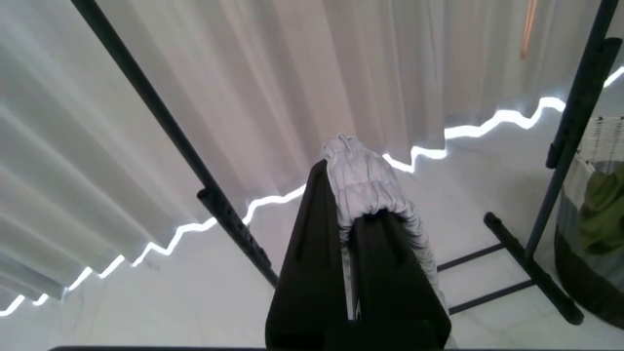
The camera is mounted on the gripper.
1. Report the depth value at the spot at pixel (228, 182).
Roughly 1.41 m from the viewpoint.
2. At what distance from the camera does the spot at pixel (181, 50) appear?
Close to 1.03 m.
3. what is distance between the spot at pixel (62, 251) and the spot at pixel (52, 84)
My estimate is 0.78 m.
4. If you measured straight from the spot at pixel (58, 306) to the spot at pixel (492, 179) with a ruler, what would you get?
They're about 2.00 m apart.
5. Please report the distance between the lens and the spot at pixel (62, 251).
The camera is 1.39 m from the spot at pixel (62, 251).
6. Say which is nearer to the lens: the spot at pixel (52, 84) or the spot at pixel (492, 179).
The spot at pixel (52, 84), it seems.
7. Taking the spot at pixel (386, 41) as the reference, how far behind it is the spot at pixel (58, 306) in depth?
About 0.32 m.
